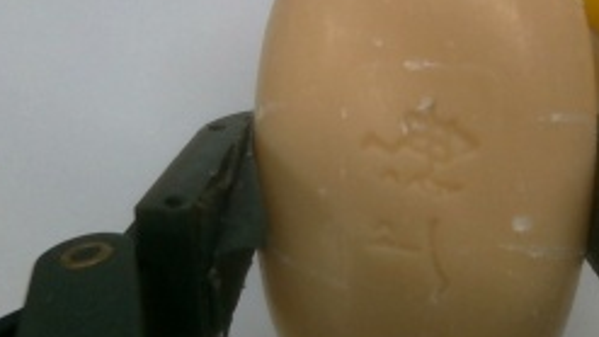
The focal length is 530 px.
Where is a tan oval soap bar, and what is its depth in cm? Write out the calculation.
Position in the image: (423, 149)
Edge pixels: (260, 153), (592, 153)
Span in pixels = 592 - 260 = 332 px
Physical span ≈ 5.1 cm
Distance = focal length * physical span / span in pixels = 530 * 5.1 / 332 = 8.1 cm
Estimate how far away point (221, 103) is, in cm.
16.6
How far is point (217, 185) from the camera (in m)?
0.073
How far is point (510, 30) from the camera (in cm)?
7.4
